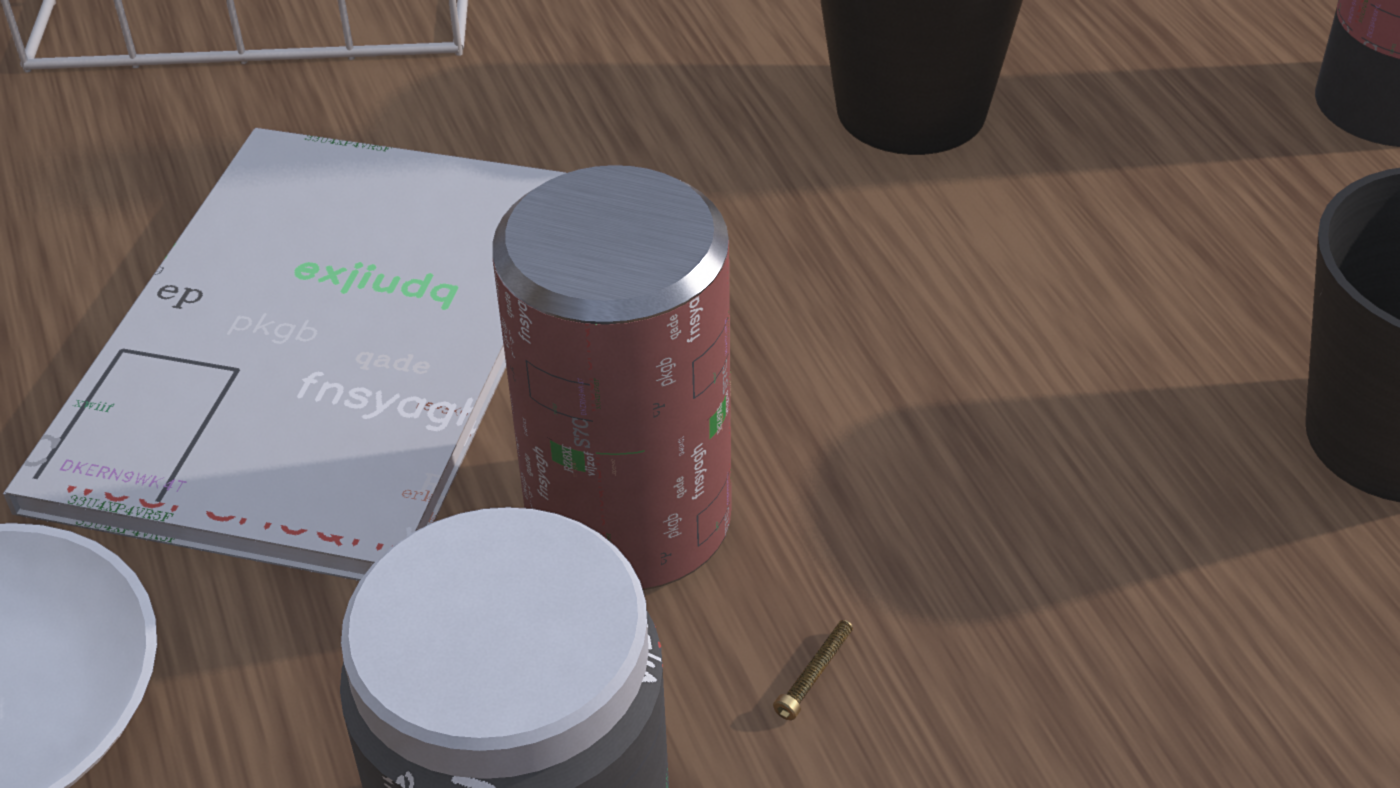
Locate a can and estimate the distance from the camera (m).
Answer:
[621, 361], 0.504 m

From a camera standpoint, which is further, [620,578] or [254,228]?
[254,228]

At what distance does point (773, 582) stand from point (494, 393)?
5.01 inches

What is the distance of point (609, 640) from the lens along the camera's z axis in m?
0.426

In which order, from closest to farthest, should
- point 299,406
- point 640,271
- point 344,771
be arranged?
point 640,271 → point 344,771 → point 299,406

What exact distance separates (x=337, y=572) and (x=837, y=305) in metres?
0.205

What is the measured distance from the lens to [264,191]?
70.6 cm

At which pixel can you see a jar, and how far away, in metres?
[503, 660], 0.422 metres

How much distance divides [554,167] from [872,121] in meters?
0.126

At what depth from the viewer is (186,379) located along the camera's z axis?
2.081 feet

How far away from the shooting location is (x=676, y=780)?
530 mm

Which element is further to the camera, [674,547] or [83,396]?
[83,396]

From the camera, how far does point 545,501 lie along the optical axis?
55.9 centimetres

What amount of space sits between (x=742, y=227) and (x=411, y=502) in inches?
7.22

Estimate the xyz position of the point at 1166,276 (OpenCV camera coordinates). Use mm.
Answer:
(171, -43, 679)

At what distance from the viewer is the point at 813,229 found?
70.2cm

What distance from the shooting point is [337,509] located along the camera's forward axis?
0.591 meters

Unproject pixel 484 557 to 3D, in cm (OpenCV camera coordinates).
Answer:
(-5.2, 3.9, 44.4)

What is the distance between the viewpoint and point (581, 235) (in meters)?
0.513
